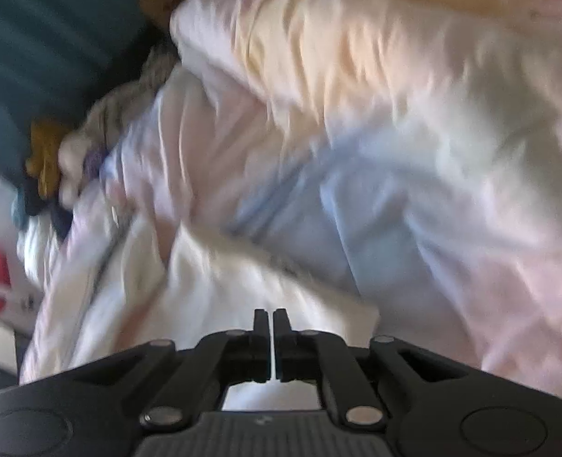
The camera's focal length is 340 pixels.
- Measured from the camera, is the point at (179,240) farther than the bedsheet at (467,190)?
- yep
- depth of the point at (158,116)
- about 51.2 cm
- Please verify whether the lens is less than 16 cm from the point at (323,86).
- nope
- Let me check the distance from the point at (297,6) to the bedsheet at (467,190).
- about 23.2 cm
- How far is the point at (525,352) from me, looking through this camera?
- about 15.5 cm
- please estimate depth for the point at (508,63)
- about 17.2 cm
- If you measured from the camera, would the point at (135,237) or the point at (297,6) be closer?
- the point at (297,6)
